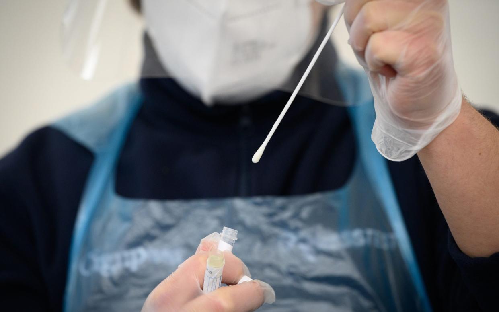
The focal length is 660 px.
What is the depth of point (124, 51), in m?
0.715
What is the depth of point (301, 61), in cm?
65.3
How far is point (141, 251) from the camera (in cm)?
70.1
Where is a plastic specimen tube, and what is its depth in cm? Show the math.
Location: (218, 260)
Opposite edges: (206, 292), (230, 228)
Size in the image = √((230 - 206)² + (292 - 228)²) = 68 px
True size ≈ 5.2 cm
Depth = focal length × true size / size in the image = 660 × 5.2 / 68 = 50.5 cm
